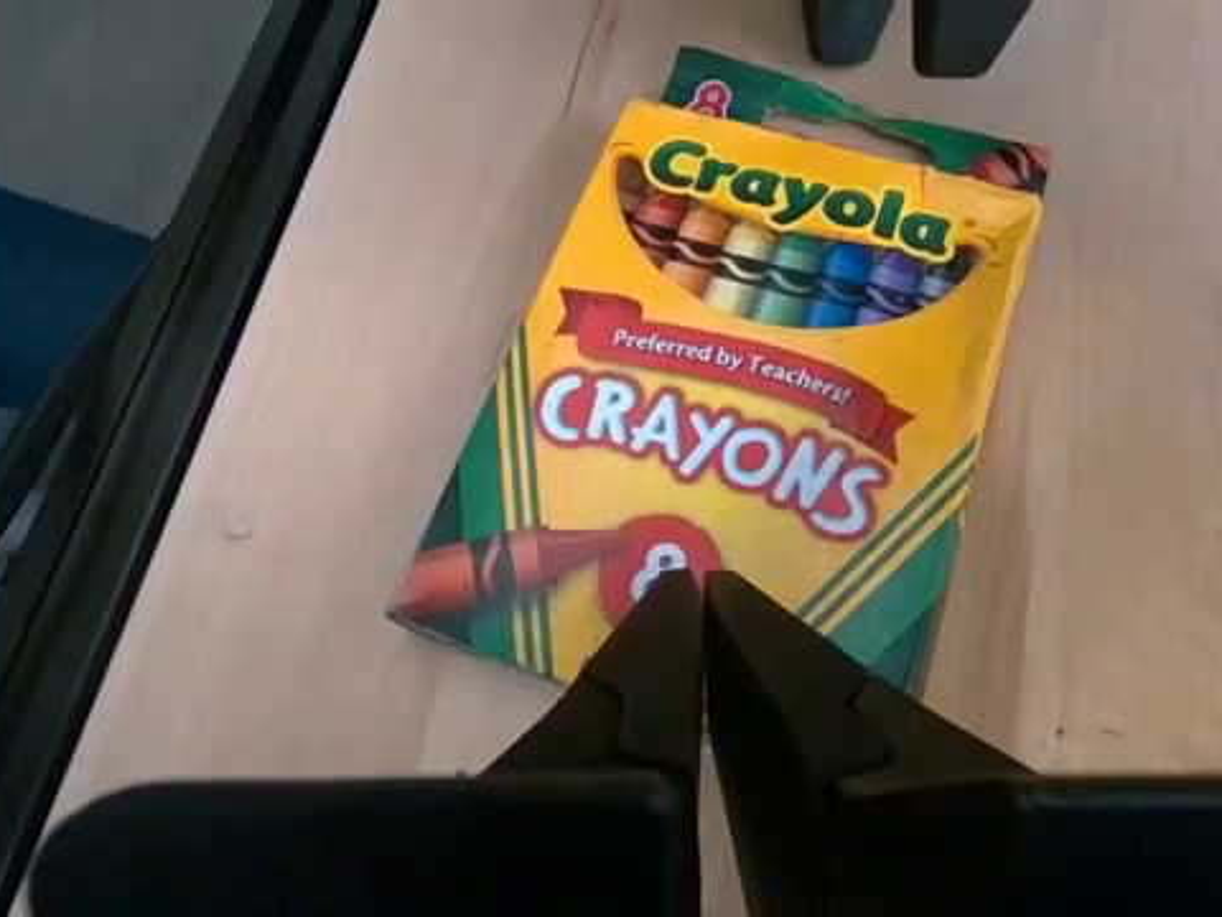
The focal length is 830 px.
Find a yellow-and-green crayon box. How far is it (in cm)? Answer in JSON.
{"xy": [734, 419], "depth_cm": 11.3}
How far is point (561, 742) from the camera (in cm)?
6.3
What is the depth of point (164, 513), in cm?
12.7
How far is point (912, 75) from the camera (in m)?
0.147
